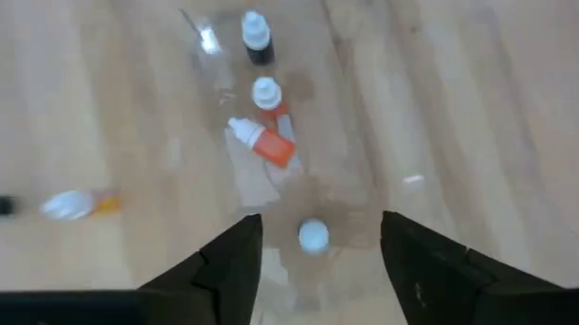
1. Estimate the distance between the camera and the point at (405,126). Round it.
roughly 22 cm
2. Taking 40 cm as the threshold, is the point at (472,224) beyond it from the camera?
nope
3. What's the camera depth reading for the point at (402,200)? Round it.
roughly 22 cm
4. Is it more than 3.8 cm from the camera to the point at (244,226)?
yep
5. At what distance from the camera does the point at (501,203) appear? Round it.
roughly 21 cm
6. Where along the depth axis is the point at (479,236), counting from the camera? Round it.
roughly 21 cm
